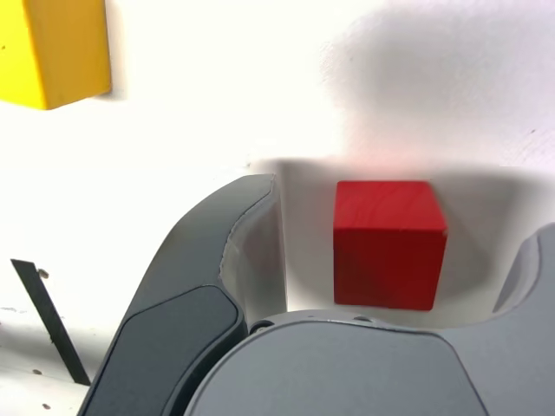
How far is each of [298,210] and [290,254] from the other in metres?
0.029

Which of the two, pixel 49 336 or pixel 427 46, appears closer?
pixel 427 46

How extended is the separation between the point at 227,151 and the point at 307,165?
1.53 inches

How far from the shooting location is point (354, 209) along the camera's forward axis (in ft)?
0.441

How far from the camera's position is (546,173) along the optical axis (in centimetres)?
13.7

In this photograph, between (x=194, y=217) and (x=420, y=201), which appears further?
(x=420, y=201)

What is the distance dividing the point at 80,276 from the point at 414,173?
0.738 ft

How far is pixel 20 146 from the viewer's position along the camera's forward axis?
188 millimetres

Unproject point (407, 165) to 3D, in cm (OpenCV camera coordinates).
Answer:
(5.8, -1.9, 14.7)

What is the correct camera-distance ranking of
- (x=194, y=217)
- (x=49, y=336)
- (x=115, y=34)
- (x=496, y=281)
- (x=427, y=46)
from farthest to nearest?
1. (x=49, y=336)
2. (x=496, y=281)
3. (x=115, y=34)
4. (x=427, y=46)
5. (x=194, y=217)

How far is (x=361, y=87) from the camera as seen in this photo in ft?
0.443

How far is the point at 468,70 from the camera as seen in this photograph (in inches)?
4.88

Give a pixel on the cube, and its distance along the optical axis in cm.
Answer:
[388,248], 12.4 cm

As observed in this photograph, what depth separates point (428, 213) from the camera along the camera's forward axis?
0.126 metres

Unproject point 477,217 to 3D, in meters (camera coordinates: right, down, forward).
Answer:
(0.092, 0.004, 0.152)

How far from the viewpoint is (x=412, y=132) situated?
140 mm

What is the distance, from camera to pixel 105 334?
26.6cm

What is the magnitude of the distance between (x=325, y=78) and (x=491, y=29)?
5.9cm
